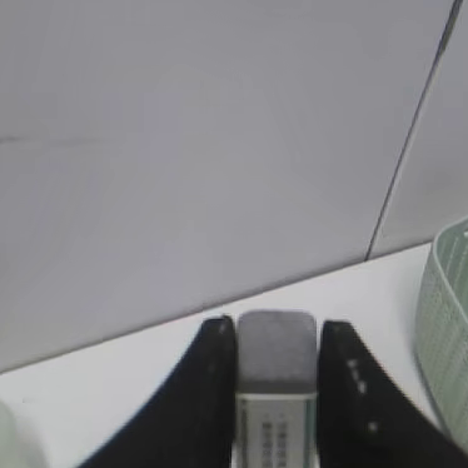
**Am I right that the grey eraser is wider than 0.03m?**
No.

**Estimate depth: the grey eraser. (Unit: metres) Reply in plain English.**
Approximately 0.106m.

